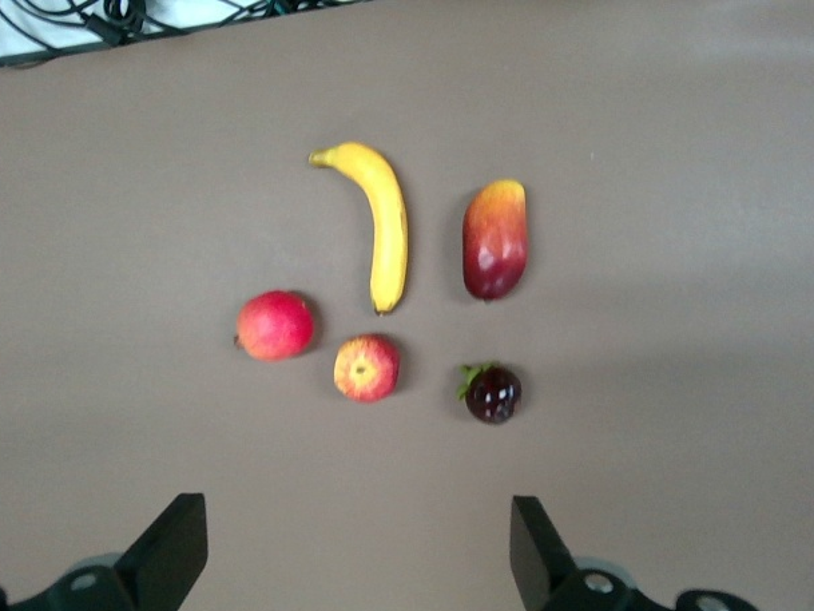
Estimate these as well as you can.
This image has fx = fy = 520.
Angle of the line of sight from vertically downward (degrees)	6
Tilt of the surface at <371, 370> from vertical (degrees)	84
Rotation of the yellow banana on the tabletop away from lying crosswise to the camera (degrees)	66
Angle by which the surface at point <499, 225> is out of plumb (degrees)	80
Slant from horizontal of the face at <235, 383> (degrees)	0
